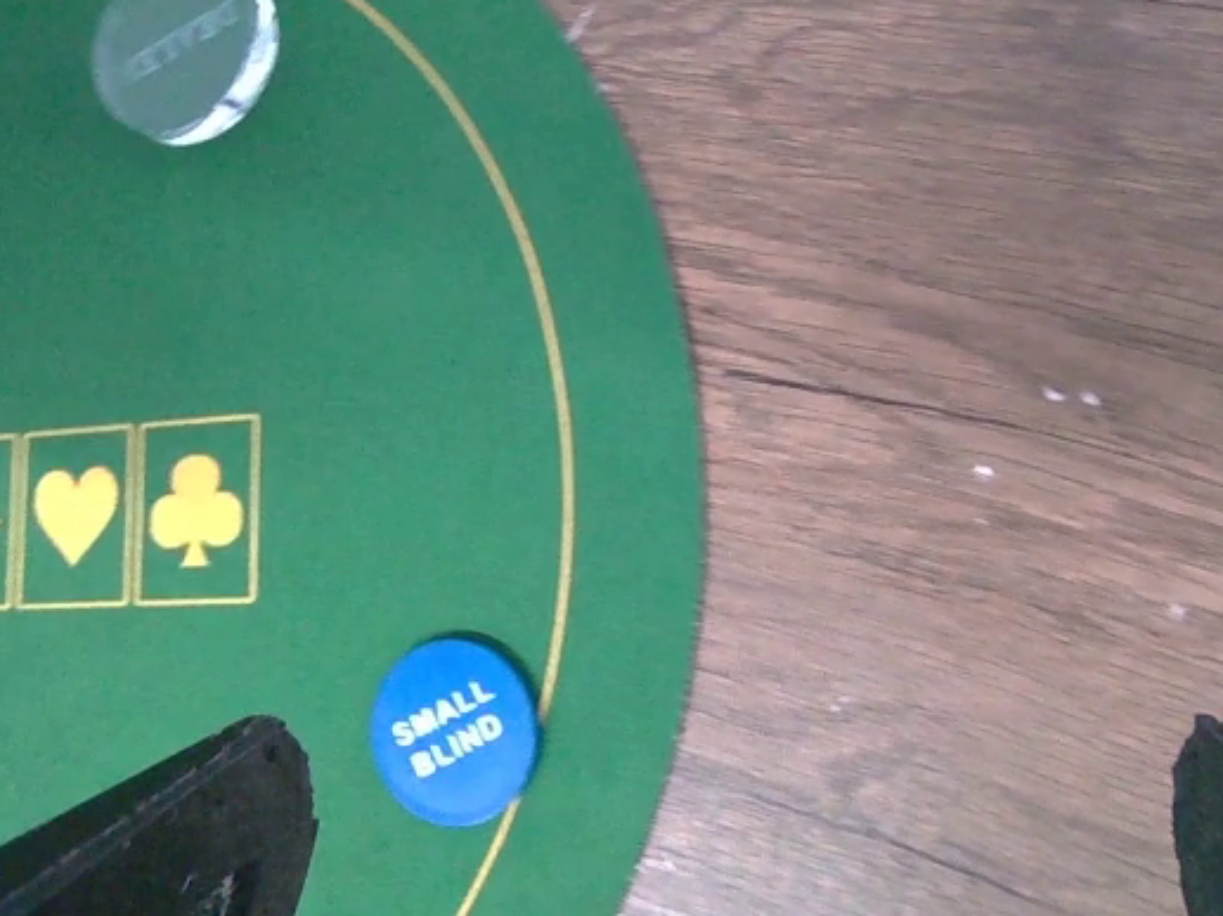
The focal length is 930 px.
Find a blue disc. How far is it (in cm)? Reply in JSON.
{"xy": [457, 715], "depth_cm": 24.5}
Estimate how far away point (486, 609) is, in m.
0.250
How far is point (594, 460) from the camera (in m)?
0.247
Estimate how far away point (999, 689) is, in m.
0.219
